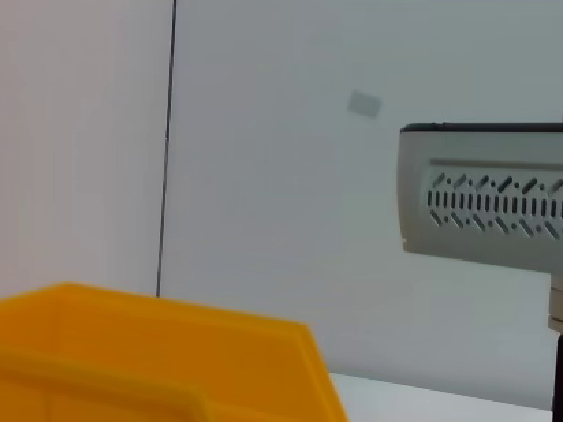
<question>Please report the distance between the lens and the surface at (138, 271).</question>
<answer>Roughly 33.1 inches</answer>
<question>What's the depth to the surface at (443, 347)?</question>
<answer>Roughly 31.0 inches</answer>
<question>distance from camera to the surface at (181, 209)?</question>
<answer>Roughly 33.8 inches</answer>
